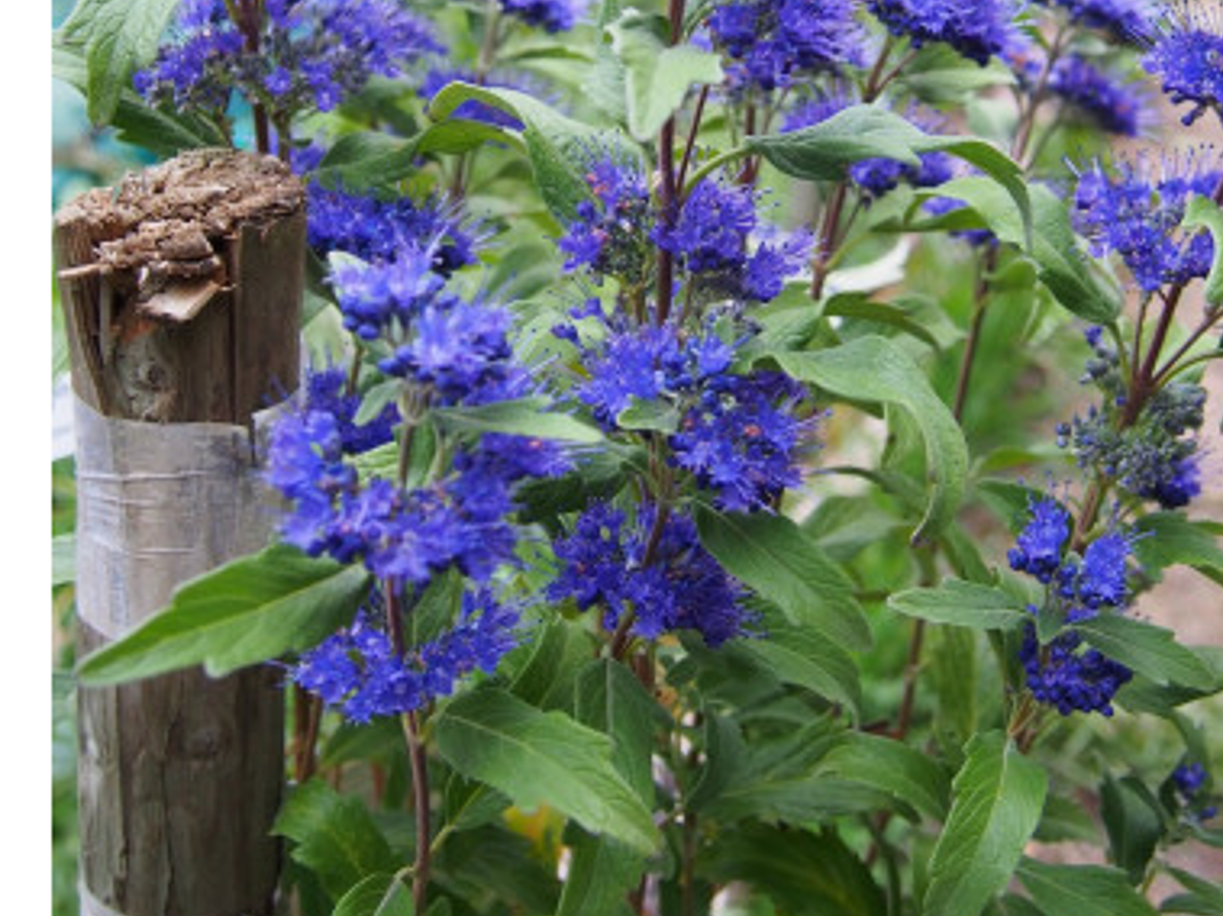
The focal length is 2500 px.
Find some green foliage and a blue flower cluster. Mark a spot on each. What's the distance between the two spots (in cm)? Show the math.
Green foliage: pixel (233, 617), depth ≈ 61.6 cm
Blue flower cluster: pixel (401, 507), depth ≈ 63.0 cm
Difference in the image plane ≈ 4.7 cm
Depth difference = 63.0 - 61.6 = 1.4 cm
Total distance = √(difference in the image plane² + depth difference²) = √(4.7² + 1.4²) = 4.9 cm
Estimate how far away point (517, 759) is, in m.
0.645
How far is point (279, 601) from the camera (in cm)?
62.7
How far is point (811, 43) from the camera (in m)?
0.680
